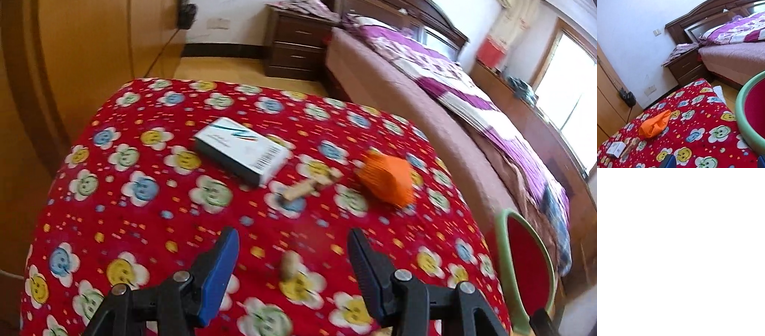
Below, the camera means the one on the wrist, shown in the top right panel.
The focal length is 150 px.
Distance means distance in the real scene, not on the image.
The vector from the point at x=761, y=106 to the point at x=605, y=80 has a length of 1.55 m.
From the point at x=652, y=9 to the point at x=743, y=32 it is 1.35 m.
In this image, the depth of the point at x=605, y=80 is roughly 1.44 m.
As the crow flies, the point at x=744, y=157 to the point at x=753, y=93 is 0.14 m.
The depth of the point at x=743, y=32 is 1.24 m.
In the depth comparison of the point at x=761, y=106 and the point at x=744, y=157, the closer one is the point at x=744, y=157.
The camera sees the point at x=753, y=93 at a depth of 0.25 m.
